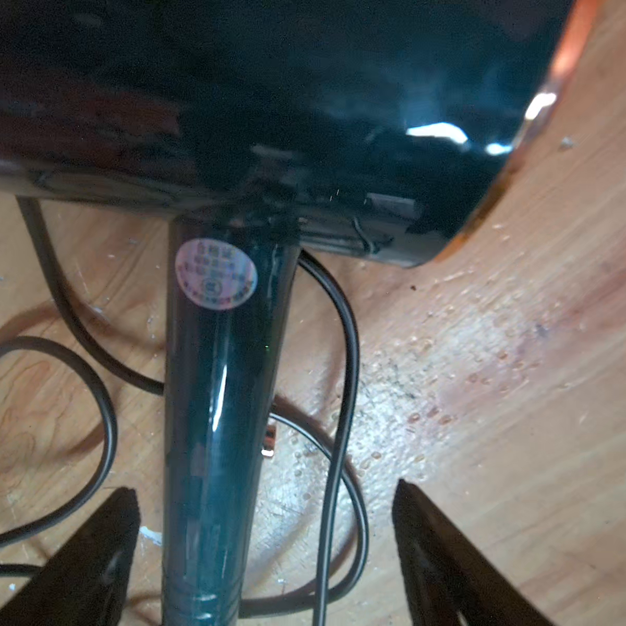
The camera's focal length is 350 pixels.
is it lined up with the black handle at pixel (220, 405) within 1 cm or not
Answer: Nope
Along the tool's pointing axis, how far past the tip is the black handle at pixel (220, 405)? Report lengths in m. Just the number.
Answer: 0.008
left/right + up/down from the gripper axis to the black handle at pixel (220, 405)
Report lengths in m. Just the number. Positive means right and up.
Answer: (-0.013, 0.026)
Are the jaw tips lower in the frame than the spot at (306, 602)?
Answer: Nope
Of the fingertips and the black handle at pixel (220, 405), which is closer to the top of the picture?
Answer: The black handle at pixel (220, 405)
